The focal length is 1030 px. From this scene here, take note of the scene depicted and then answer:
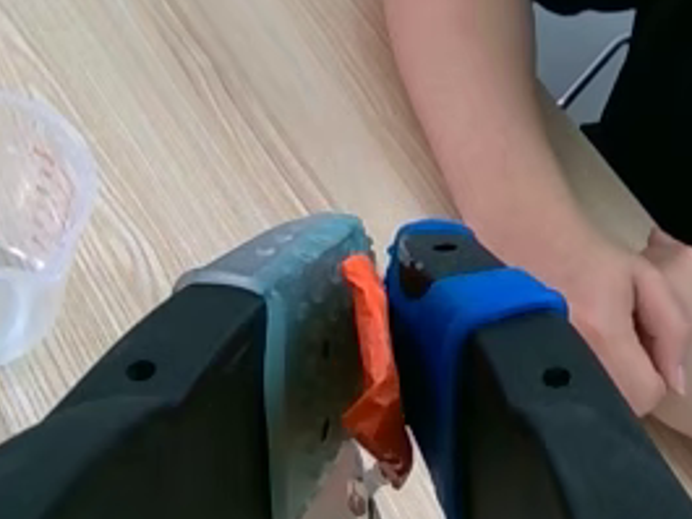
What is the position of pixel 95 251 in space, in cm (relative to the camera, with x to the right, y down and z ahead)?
(-11.5, -0.4, 49.5)

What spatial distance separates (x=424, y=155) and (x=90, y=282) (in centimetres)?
21.1

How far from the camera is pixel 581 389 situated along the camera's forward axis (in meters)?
0.088

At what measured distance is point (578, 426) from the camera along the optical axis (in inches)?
3.19

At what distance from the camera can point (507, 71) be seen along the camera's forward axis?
57.5 centimetres

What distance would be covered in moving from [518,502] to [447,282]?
2.8cm

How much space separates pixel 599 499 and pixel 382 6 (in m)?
0.624

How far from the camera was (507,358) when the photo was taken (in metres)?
0.093

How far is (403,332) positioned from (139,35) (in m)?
0.503

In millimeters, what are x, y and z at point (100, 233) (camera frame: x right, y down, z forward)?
(-114, -13, 502)

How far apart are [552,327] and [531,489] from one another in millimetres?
21

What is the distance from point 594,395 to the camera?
0.087 m

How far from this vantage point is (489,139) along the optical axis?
552 mm

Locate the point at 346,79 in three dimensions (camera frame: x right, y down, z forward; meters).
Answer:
(0.001, -0.108, 0.617)

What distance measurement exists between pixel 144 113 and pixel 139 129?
1.2cm

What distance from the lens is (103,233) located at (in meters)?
0.503

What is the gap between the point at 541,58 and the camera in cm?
91.3

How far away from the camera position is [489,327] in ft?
0.326
